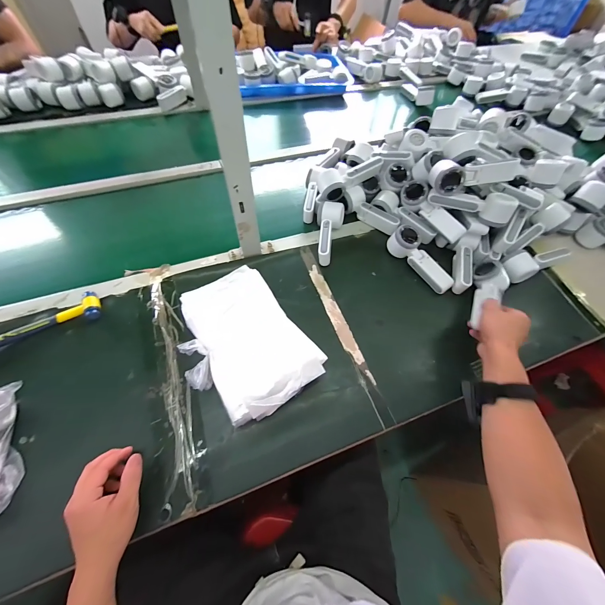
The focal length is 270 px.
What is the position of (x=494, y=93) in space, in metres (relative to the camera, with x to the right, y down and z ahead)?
(0.719, -0.782, 1.015)

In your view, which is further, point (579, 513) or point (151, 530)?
point (151, 530)

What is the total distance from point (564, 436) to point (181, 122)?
1488 millimetres

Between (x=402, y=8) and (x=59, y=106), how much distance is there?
5.092 ft

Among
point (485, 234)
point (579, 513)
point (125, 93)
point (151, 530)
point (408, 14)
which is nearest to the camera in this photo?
point (579, 513)

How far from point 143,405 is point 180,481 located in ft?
0.44

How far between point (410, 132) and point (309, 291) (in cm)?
44.1

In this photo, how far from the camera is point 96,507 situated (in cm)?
32.6

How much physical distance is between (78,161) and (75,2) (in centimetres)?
93.5

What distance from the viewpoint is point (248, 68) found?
3.268 ft

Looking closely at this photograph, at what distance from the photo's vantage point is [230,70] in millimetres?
316

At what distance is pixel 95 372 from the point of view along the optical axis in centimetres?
46.6

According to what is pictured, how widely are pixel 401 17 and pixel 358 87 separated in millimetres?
646

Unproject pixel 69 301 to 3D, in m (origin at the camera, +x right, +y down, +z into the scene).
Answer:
(-0.458, -0.002, 0.533)

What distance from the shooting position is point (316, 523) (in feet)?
1.59

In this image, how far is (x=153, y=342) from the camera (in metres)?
0.49

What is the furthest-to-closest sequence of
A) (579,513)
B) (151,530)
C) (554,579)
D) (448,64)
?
(448,64) → (151,530) → (579,513) → (554,579)

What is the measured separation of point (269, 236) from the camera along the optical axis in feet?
2.11

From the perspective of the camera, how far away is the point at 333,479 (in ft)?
1.70

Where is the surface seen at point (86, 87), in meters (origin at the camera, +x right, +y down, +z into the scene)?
(-0.672, -0.668, 0.844)

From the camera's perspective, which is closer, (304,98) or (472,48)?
(304,98)

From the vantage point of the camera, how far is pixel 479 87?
3.402ft

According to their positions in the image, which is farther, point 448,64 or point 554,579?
point 448,64
